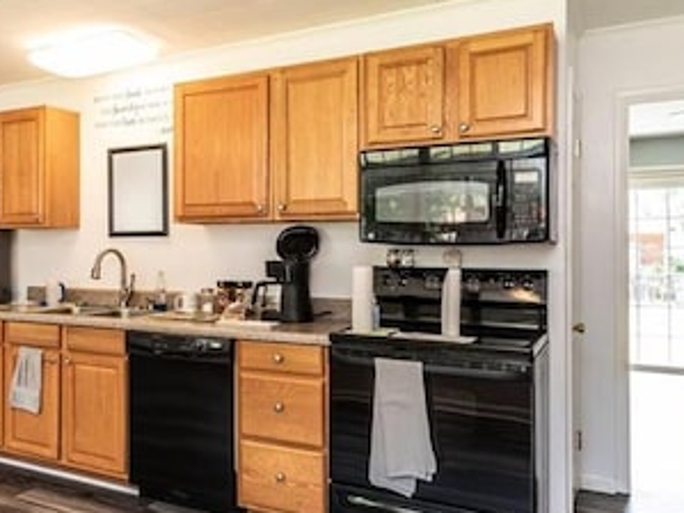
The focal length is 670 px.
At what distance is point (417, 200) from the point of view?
3014mm

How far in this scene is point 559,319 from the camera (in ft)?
10.3

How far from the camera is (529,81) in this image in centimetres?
289

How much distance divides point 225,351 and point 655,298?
245 inches

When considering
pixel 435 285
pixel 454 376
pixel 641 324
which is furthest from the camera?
pixel 641 324

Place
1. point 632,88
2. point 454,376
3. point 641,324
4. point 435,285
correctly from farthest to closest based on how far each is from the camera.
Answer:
point 641,324 > point 632,88 > point 435,285 > point 454,376

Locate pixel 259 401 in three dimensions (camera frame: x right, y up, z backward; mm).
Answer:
(-373, -638, -2937)

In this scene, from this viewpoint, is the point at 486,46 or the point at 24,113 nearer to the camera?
the point at 486,46

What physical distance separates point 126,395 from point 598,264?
2480mm

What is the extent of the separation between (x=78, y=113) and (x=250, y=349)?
216cm

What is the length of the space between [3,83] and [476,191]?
3.30 m

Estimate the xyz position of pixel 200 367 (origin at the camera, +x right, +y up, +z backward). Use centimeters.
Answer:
(-66, -51, -302)

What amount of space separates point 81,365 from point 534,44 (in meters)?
2.56

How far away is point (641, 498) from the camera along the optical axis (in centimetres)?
374

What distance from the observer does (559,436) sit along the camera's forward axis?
3.13 meters

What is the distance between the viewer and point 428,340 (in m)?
2.69

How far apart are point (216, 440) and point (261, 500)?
32 centimetres

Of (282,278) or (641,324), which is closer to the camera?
(282,278)

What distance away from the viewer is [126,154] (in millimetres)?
3943

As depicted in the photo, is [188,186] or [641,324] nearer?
[188,186]

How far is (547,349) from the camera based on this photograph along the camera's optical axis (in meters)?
3.06

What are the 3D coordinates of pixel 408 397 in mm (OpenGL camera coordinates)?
(229, -533, -2656)

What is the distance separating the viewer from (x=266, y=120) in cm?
329
